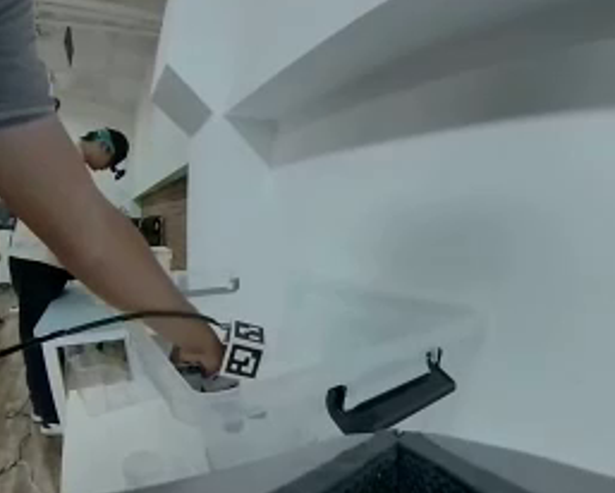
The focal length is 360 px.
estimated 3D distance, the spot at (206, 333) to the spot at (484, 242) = 43.4 cm
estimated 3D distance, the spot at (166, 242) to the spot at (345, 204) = 277.2 cm
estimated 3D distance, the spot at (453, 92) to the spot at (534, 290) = 30.3 cm
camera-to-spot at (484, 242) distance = 42.9 cm
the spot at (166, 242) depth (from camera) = 315.9 cm
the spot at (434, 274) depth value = 50.6 cm
